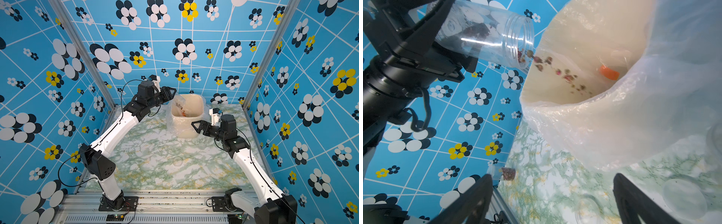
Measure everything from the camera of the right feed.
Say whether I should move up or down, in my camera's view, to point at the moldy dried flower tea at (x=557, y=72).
Shift up, then it points at the moldy dried flower tea at (x=557, y=72).
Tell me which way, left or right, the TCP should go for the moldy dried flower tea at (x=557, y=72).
I'm going with right.
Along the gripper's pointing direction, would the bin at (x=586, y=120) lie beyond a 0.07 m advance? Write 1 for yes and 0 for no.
0
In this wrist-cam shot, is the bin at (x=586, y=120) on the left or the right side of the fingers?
right
